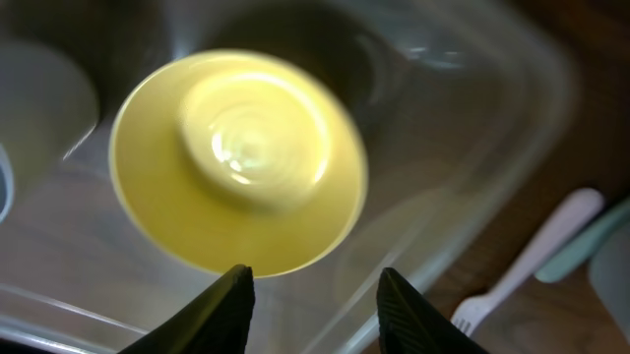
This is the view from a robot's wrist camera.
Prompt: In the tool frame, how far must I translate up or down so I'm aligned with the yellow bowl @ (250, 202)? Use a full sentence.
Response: The up/down move of the end effector in its own frame that lines it up with the yellow bowl @ (250, 202) is 2.7 cm down.

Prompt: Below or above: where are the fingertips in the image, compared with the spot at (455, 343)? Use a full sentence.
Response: In the image, the fingertips are above the spot at (455, 343).

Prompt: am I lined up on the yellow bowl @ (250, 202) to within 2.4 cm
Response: no

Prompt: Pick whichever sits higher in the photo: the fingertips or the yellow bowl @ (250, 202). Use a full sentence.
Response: The yellow bowl @ (250, 202) is higher in the photo.

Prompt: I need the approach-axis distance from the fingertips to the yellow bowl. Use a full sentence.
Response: The remaining forward travel before the fingers are even with the yellow bowl is 10.3 cm.

